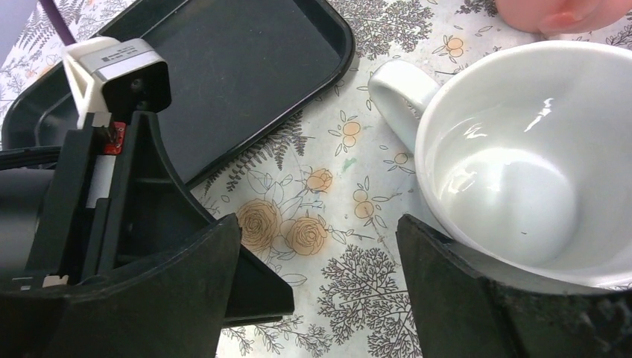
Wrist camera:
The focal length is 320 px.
Q: Which is the more faraway one, the spot at pixel (150, 121) or the spot at pixel (604, 110)?
A: The spot at pixel (150, 121).
Q: Which is the more faraway one, the spot at pixel (381, 331) or the spot at pixel (9, 228)?
A: The spot at pixel (381, 331).
Q: Which is the more faraway one, the spot at pixel (420, 312) or the spot at pixel (160, 209)?
A: The spot at pixel (160, 209).
Q: Estimate depth: the spot at pixel (554, 66).
A: 12.4 cm.
